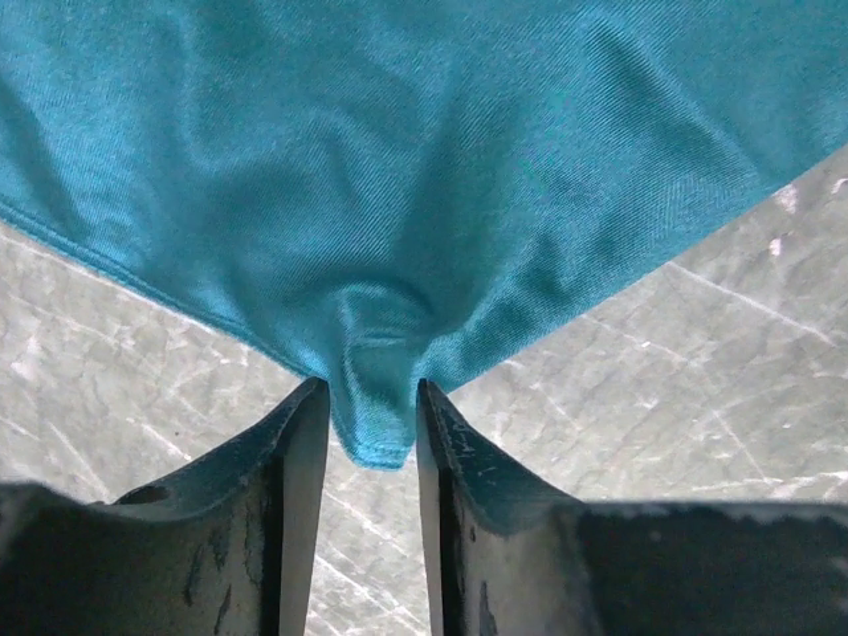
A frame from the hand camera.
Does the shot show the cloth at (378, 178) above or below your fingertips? above
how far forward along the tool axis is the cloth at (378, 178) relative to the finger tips 3 cm
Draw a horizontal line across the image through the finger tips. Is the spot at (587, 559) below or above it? below
